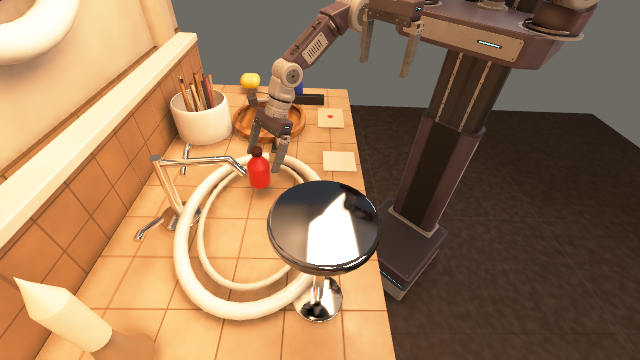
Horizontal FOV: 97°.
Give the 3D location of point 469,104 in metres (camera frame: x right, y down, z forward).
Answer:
(0.575, -0.290, 1.093)

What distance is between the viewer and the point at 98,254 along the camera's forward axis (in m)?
0.71

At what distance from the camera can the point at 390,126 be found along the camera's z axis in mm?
2845

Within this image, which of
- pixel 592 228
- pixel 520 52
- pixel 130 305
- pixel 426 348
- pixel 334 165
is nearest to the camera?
pixel 130 305

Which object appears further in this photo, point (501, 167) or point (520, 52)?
point (501, 167)

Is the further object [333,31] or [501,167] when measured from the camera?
[501,167]

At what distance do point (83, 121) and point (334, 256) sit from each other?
0.73 metres

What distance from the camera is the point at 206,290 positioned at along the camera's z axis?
0.64 meters

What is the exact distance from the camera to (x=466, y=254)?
1.78 meters

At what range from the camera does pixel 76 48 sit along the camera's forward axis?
1139 mm

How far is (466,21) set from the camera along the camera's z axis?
0.75m

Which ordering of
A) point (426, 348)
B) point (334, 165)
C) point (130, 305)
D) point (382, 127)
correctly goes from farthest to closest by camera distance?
point (382, 127) > point (426, 348) > point (334, 165) > point (130, 305)

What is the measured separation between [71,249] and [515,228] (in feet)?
7.61

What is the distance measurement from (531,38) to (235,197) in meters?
0.89

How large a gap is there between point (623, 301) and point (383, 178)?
1.54 m

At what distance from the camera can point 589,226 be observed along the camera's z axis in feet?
6.56

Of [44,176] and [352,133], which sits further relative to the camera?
[352,133]

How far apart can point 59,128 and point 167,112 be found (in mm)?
408

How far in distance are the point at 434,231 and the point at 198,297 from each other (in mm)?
1327

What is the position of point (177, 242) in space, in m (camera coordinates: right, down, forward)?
(-0.361, 0.159, 0.721)

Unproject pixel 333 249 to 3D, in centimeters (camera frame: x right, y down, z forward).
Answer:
(2.0, 10.3, 42.3)

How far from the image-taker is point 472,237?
1883 mm

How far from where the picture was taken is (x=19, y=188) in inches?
21.27
